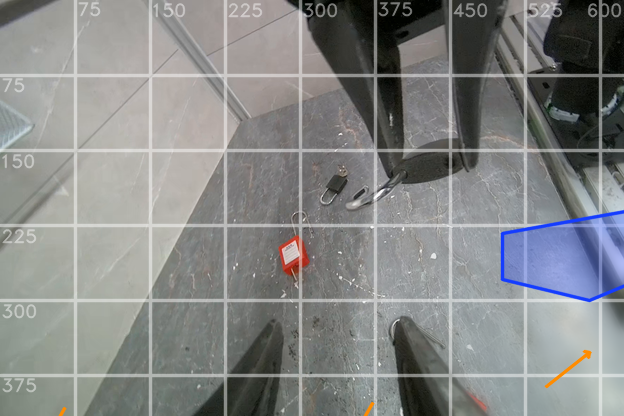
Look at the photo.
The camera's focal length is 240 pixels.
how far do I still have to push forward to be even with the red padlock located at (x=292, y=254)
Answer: About 23.7 centimetres.
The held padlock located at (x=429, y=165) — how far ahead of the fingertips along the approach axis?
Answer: About 4.5 centimetres.
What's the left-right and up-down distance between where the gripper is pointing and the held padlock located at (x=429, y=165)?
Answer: Right 4.4 centimetres and up 5.2 centimetres.
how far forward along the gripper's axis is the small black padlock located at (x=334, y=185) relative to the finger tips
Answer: About 34.1 centimetres.
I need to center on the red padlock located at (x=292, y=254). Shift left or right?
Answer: Left.
